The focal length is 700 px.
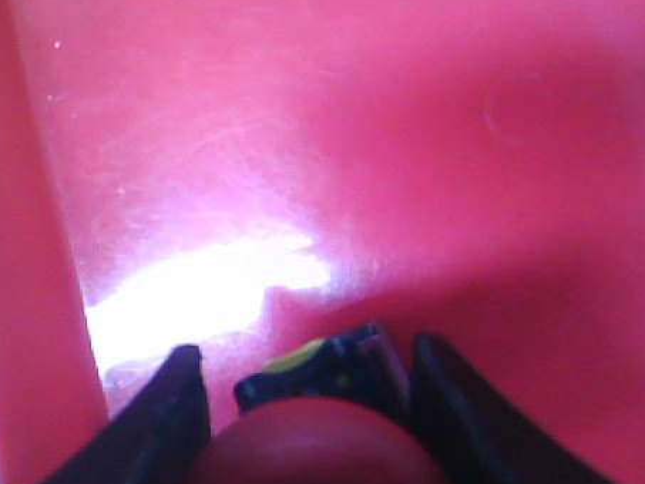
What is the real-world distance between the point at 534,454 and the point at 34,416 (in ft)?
0.38

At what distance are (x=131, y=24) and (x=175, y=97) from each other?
0.02 m

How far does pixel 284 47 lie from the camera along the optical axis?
167 millimetres

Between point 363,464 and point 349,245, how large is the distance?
0.08m

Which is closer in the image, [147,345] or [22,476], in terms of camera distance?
[22,476]

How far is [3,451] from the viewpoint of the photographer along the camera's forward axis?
0.478 feet

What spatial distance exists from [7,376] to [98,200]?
0.04m

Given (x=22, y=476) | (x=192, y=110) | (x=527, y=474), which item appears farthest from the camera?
(x=192, y=110)

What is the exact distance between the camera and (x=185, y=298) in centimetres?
16.9

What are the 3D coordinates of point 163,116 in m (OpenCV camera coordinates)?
(-0.039, -0.031, 0.169)

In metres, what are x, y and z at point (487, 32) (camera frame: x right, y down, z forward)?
(0.039, -0.049, 0.163)

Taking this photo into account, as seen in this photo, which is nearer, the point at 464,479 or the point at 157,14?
the point at 464,479

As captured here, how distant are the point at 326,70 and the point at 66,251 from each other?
7.7 centimetres

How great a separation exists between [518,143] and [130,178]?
93mm

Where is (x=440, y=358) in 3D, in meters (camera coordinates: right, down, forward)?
(0.017, 0.017, 0.105)

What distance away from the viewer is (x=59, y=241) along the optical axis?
0.552 feet

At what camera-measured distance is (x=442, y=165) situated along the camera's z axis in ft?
0.54

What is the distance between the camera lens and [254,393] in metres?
0.12

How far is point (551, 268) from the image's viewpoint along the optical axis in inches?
6.40

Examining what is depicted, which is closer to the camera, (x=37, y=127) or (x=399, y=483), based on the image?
(x=399, y=483)

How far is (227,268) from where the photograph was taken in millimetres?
168

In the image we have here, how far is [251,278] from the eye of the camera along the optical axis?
168 millimetres

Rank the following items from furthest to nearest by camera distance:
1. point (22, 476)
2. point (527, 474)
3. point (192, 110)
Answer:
point (192, 110) → point (22, 476) → point (527, 474)
